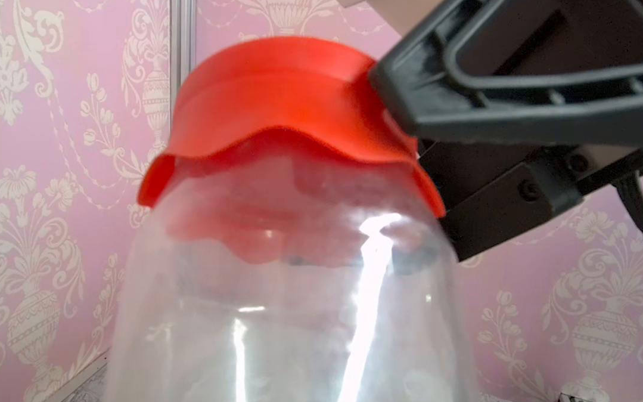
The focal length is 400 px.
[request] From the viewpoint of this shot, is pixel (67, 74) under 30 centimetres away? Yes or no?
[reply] no
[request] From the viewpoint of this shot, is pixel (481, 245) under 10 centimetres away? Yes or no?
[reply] no
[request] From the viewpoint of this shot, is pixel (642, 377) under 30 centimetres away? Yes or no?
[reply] no
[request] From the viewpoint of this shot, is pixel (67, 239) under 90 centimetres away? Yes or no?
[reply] yes
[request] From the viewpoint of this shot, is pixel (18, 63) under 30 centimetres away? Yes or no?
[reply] no
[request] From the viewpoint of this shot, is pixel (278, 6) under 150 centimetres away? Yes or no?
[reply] yes
